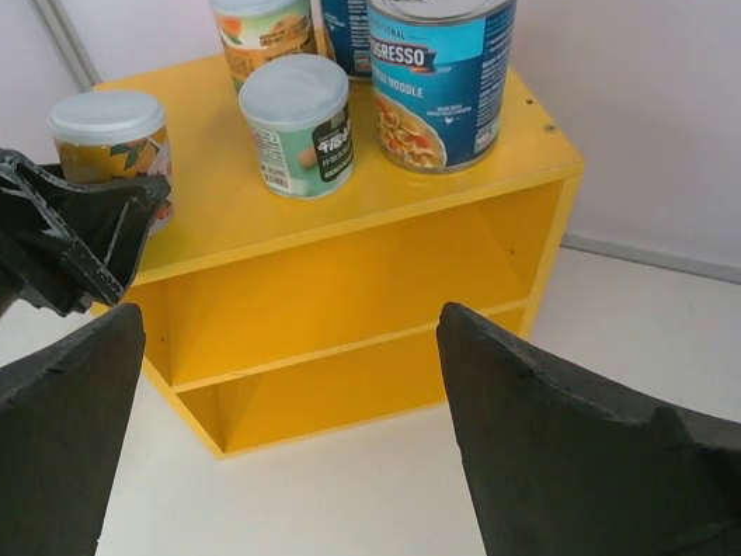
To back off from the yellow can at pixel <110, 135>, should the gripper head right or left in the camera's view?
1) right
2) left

1)

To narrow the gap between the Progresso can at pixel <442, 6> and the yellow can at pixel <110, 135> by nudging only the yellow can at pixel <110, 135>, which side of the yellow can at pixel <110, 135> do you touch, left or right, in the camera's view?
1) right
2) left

2)

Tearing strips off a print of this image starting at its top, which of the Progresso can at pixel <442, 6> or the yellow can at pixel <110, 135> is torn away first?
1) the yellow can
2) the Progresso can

2)

